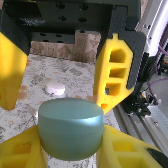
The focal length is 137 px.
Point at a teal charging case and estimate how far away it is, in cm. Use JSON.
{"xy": [70, 119], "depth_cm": 6.4}
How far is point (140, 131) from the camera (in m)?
0.318
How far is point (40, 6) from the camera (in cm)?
9.5
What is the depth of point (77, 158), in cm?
6.8
